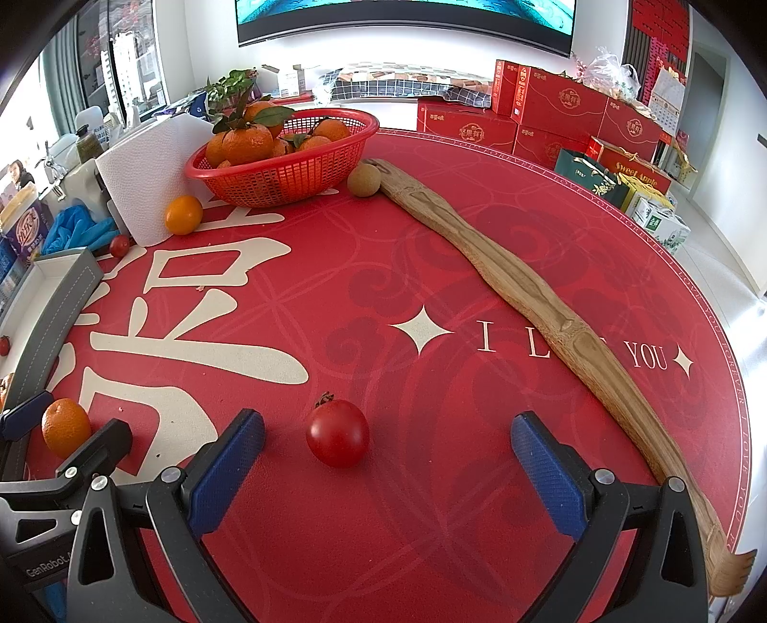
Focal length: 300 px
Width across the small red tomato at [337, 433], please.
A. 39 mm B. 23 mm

B.

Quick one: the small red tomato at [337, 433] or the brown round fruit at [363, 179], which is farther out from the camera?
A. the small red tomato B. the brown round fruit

B.

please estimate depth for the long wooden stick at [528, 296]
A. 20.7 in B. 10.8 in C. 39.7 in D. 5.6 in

D.

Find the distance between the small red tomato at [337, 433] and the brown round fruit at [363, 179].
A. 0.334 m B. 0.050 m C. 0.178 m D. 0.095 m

C.

